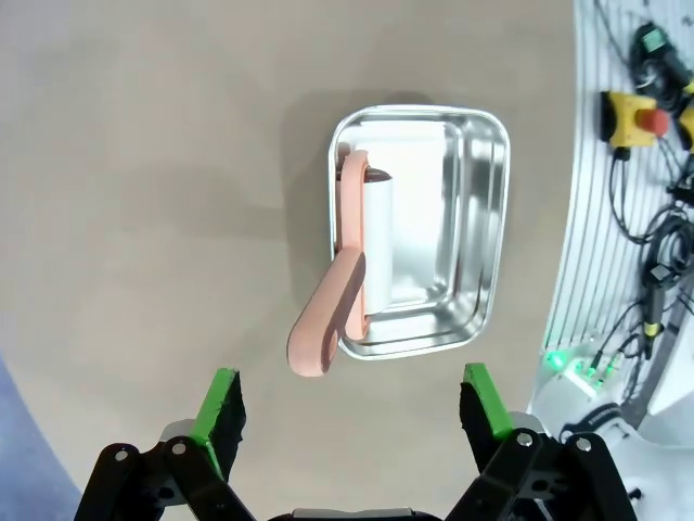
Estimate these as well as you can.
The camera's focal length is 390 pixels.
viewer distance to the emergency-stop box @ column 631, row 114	16.5 inches
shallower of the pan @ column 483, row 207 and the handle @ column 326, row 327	the handle
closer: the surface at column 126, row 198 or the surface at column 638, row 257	the surface at column 126, row 198
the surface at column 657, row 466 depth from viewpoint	15.5 inches
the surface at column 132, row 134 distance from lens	9.9 inches
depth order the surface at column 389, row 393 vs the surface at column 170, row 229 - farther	the surface at column 389, row 393
